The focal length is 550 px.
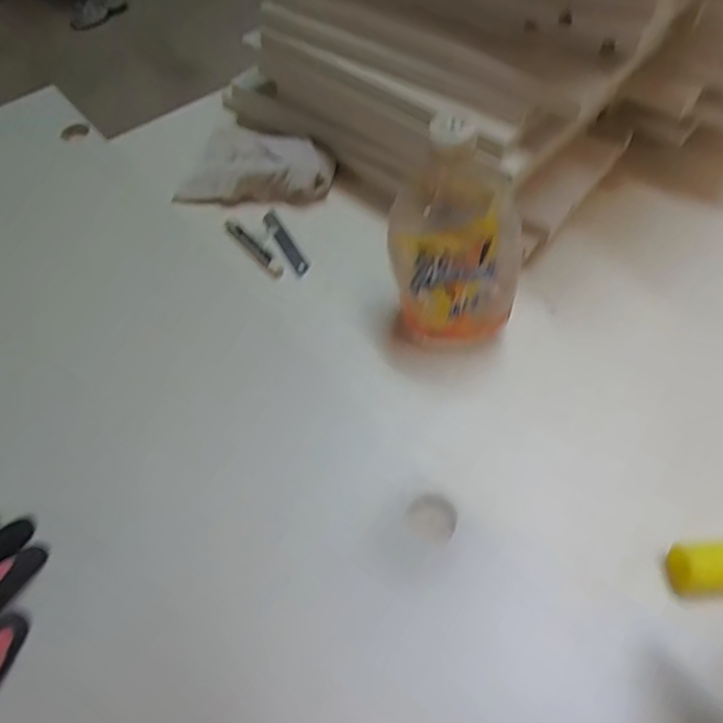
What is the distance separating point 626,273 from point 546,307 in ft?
0.386

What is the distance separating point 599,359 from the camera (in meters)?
0.486

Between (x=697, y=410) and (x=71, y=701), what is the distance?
0.556 meters

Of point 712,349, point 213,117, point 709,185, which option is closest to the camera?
point 712,349

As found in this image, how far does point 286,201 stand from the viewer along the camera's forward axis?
1.983 feet

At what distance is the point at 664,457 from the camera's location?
42.9 centimetres

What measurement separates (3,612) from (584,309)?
516mm

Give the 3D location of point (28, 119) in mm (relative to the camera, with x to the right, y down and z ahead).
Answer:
(-434, -316, 717)

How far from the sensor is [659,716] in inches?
13.18

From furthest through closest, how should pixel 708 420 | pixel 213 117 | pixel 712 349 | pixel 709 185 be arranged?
pixel 213 117, pixel 709 185, pixel 712 349, pixel 708 420

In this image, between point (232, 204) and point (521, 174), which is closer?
point (521, 174)

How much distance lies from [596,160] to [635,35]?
0.492ft

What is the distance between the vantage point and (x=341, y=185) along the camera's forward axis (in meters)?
0.612

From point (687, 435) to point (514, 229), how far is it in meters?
0.226

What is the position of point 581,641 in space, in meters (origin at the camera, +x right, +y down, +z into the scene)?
(0.147, 0.186, 0.369)

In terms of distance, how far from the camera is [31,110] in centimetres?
71.5

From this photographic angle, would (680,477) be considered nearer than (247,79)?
Yes

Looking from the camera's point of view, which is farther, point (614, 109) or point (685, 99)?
point (614, 109)

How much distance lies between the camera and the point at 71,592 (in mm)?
404

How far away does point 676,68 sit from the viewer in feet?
1.636

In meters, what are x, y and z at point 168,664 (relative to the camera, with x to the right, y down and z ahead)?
(-0.164, 0.257, 0.471)

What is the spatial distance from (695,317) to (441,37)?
14.62 inches

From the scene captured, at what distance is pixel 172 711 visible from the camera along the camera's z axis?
478 mm
